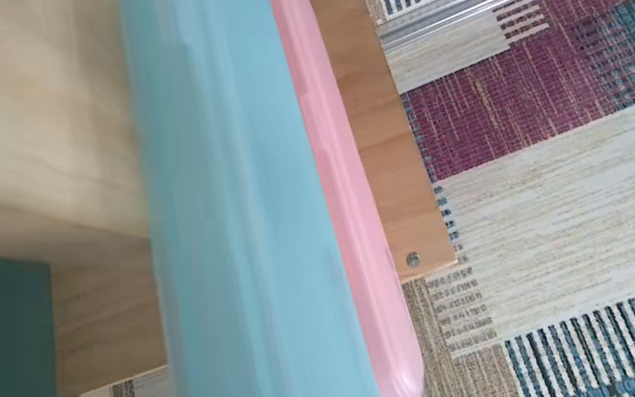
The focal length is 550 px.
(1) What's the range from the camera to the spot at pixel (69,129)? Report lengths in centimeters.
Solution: 8.9 cm.
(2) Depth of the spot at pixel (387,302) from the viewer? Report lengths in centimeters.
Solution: 22.5 cm.
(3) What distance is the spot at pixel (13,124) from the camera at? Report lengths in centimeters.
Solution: 7.7 cm.
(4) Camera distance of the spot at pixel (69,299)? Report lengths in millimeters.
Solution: 359 mm.
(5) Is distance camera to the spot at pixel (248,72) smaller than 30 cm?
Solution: Yes.
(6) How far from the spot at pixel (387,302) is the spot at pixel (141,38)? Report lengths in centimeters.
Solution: 14.6 cm.
